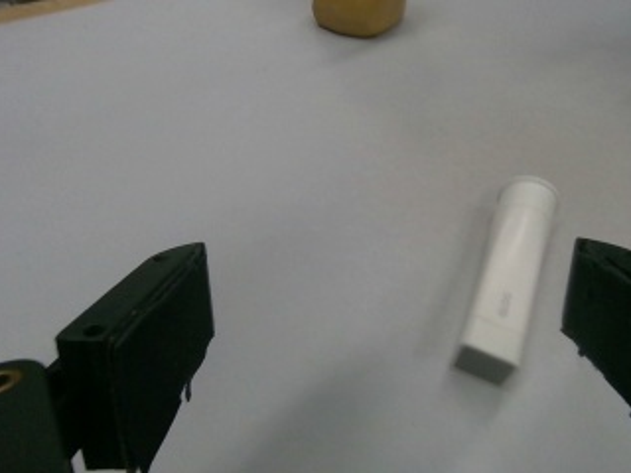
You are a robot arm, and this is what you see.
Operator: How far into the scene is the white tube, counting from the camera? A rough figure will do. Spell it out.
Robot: Sixteen centimetres
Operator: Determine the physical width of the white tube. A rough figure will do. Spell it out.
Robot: Two centimetres
